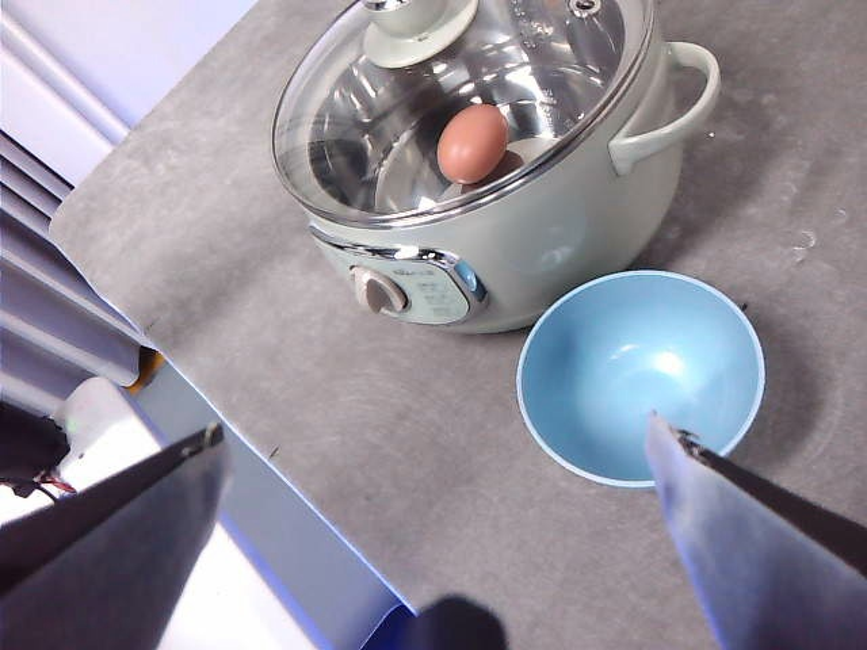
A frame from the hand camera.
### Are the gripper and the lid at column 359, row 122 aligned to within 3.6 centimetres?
No

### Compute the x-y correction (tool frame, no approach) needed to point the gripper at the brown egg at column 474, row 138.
Move the gripper 2.1 centimetres right and 4.0 centimetres up.

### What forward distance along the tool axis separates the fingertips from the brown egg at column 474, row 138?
Close to 30.3 centimetres.

